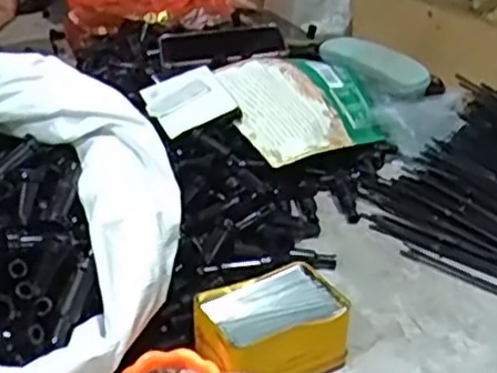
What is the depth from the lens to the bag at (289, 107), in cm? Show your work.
Edges: (234, 124), (361, 91)
Actual size across the line of sight: about 15.9 cm
Size in the image = sqrt((361 - 234)^2 + (124 - 91)^2) = 131 px
Focal length: about 760 px
Depth = focal length * actual size / size in the image = 760 * 15.9 / 131 = 92.2 cm
